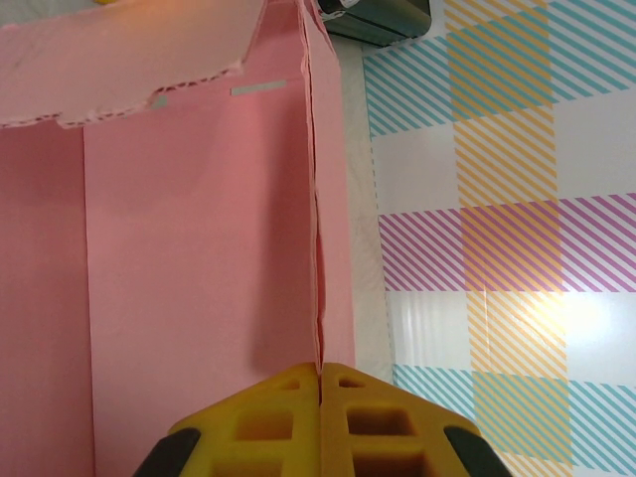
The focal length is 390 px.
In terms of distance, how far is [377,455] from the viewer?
2.28 inches

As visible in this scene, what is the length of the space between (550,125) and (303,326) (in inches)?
13.07

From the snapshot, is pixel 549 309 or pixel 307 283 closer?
pixel 307 283

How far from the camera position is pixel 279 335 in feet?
0.469

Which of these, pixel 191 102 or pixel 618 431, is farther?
pixel 618 431

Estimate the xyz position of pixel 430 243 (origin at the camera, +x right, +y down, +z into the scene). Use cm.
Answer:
(12.5, 0.4, 41.6)

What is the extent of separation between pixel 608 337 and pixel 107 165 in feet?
1.369

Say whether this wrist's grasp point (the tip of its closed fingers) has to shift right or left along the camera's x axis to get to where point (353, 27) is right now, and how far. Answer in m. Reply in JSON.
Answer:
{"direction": "right", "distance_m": 0.029}

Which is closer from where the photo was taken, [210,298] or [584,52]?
[210,298]

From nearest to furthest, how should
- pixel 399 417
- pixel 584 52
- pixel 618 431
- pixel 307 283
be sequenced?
pixel 399 417 → pixel 307 283 → pixel 584 52 → pixel 618 431

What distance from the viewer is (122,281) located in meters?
0.148

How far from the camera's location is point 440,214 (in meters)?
0.407

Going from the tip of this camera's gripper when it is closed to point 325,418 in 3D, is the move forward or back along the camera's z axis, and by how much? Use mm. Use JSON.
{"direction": "back", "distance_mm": 27}

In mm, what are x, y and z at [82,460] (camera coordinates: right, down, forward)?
(-85, 81, 142)

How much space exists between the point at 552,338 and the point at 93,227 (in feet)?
1.306

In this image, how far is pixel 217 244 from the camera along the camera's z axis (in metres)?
0.146

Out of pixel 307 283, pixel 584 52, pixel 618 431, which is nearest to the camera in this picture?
pixel 307 283

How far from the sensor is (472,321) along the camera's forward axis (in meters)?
0.406

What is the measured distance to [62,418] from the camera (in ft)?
0.444

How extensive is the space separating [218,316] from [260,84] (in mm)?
87

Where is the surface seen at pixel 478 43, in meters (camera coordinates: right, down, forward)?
(0.158, -0.188, 0.370)

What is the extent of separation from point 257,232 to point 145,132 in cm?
5.7

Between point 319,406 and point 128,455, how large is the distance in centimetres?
12.1

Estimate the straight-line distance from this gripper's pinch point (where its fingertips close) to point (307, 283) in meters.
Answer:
0.053

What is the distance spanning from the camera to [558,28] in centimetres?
33.9

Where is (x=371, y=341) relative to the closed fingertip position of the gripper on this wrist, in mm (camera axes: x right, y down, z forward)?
(55, 64, 287)

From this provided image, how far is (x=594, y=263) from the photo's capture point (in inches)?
13.71
